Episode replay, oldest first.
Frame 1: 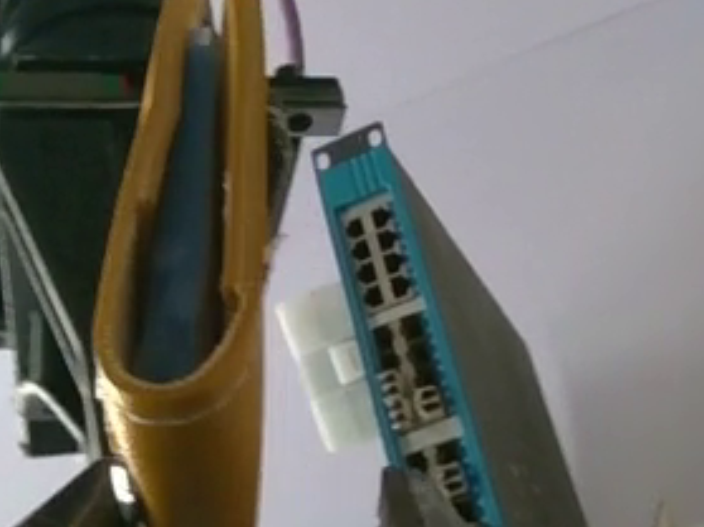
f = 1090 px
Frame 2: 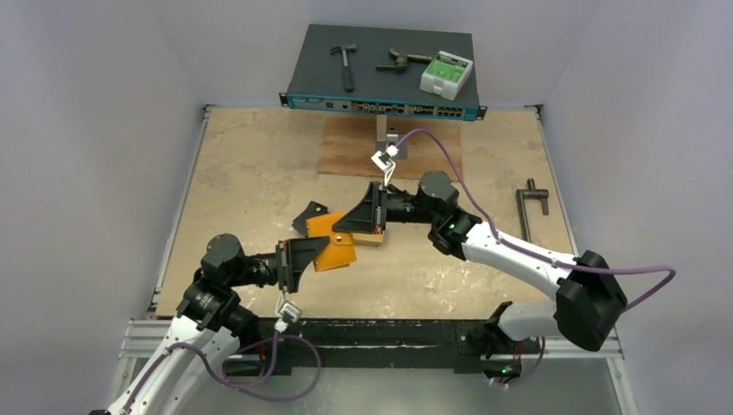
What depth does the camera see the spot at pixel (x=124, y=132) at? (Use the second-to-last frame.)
20.8 centimeters
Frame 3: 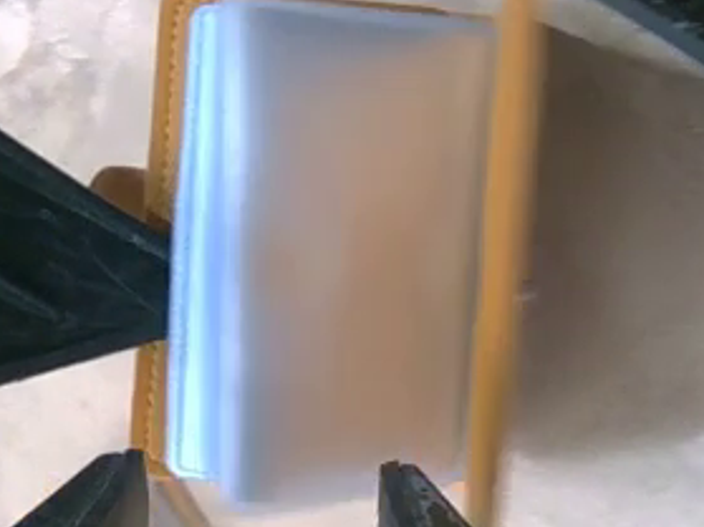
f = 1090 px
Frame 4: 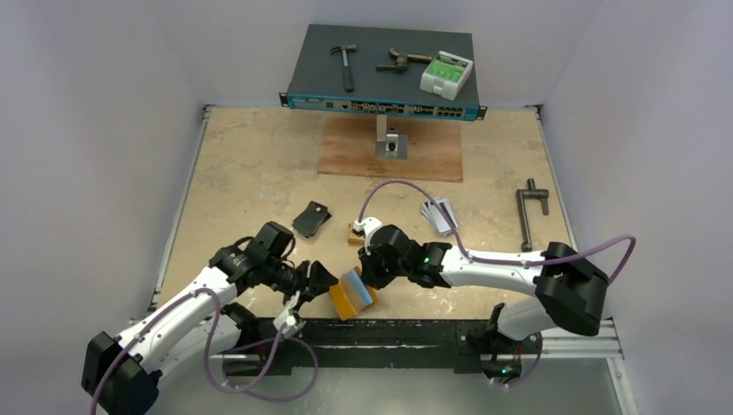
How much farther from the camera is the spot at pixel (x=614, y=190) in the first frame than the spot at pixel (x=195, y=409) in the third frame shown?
72.3 centimeters
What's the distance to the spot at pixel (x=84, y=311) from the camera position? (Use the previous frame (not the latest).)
21.0 centimeters
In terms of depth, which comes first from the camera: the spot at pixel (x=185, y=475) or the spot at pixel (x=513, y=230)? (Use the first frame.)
the spot at pixel (x=185, y=475)
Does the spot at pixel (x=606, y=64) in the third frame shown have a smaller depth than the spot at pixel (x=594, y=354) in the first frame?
yes
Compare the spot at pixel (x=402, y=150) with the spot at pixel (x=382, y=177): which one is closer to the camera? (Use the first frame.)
the spot at pixel (x=382, y=177)
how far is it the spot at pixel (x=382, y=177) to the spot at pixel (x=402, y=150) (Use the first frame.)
46.4 centimeters
